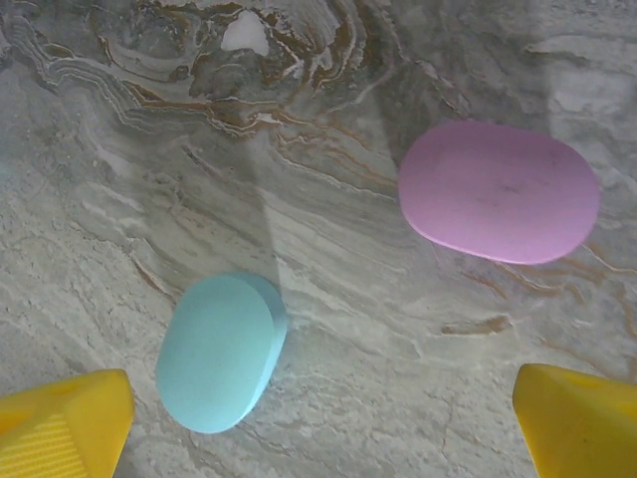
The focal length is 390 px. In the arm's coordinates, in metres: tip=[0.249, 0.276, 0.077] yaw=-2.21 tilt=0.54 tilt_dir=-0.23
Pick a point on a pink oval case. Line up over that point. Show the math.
Pink oval case: at (492, 191)
Going straight down, the gripper lands at: (359, 336)
Gap right in the image ≈ 0.045 m
Gap up in the image ≈ 0.050 m
Image right, in the arm's axes = (cos(yaw), sin(yaw)) = (cos(-2.21), sin(-2.21)) = (-0.597, -0.803)
Image up, in the arm's axes = (-sin(yaw), cos(yaw)) = (0.803, -0.597)
Move = gap right × image right + gap up × image up = 0.045 × (-0.597, -0.803) + 0.050 × (0.803, -0.597) = (0.013, -0.066) m
Target = tip + move = (0.249, 0.276) + (0.013, -0.066) = (0.262, 0.210) m
Length of the move = √(0.013² + (-0.066)²) = 0.067 m
Lined up before the move (within 0.02 m)? 0.067 ≥ 0.02, so no
